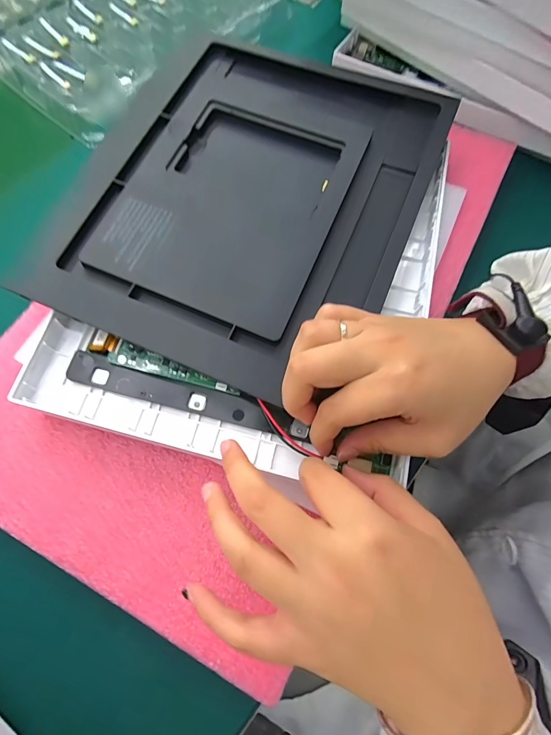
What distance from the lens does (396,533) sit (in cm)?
15.2

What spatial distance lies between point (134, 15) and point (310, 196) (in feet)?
1.305

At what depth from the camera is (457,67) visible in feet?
1.237

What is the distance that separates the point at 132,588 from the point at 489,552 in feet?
0.883

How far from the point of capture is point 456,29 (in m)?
0.374

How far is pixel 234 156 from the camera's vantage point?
1.022ft

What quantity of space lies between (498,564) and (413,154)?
33.0cm

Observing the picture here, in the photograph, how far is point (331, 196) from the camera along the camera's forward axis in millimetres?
298

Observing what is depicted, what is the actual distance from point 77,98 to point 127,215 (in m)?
0.263

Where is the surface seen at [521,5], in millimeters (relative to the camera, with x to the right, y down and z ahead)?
(192, -283, 337)

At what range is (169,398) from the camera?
0.778ft

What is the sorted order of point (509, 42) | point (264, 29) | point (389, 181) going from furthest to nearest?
point (264, 29) → point (509, 42) → point (389, 181)

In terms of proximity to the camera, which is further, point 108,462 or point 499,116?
point 499,116

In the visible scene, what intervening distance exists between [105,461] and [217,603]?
0.417 feet

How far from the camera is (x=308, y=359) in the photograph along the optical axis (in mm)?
192

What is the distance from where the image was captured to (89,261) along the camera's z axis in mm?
248

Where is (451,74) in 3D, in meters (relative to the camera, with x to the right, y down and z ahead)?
(0.161, -0.270, 0.385)

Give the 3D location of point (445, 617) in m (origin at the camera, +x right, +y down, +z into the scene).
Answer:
(0.068, 0.104, 0.146)

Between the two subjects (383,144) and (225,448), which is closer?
(225,448)

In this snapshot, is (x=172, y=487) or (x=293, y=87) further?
(x=293, y=87)

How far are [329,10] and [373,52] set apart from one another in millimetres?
85

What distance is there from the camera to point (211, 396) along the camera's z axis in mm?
240

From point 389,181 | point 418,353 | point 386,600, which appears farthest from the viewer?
point 389,181
